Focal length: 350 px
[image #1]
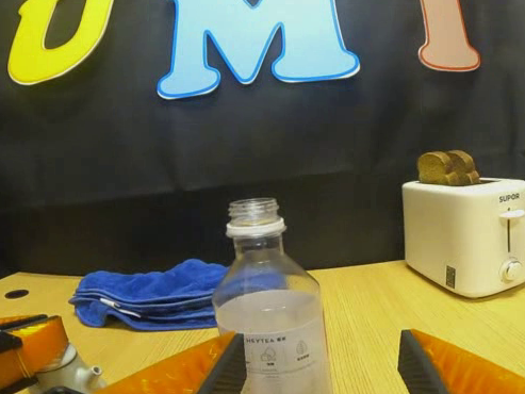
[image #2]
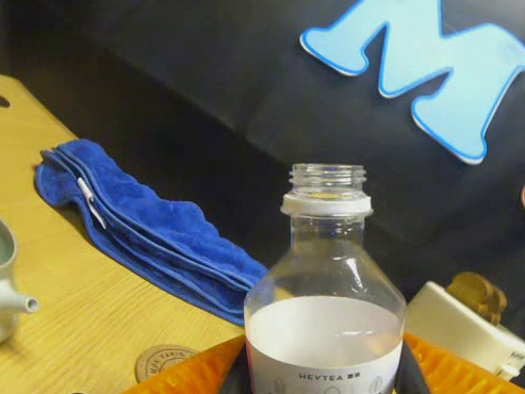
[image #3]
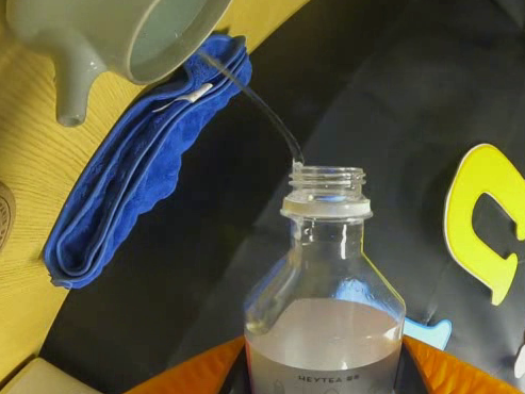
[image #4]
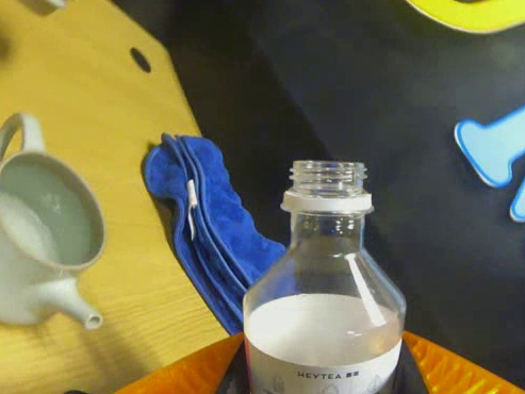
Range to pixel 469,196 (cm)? 42.4 centimetres
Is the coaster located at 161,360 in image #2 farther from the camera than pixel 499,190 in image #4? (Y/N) N
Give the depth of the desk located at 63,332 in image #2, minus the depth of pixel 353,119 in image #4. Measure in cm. -31.9 centimetres
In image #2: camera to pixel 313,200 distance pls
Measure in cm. 11.1 centimetres
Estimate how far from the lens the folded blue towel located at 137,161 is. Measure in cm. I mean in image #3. 29.7 centimetres
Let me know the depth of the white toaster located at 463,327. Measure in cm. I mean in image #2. 33.8 centimetres
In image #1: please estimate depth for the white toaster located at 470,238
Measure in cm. 35.3 centimetres
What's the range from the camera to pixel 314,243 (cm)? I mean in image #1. 58.0 centimetres
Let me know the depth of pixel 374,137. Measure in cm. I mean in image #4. 49.0 centimetres
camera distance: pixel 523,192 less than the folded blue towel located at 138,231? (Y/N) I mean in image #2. N
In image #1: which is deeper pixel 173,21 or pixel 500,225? pixel 173,21
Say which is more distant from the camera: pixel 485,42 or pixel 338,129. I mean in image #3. pixel 485,42
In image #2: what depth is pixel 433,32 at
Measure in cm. 47.0 centimetres
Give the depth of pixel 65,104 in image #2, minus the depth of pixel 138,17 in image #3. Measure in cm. 46.6 centimetres
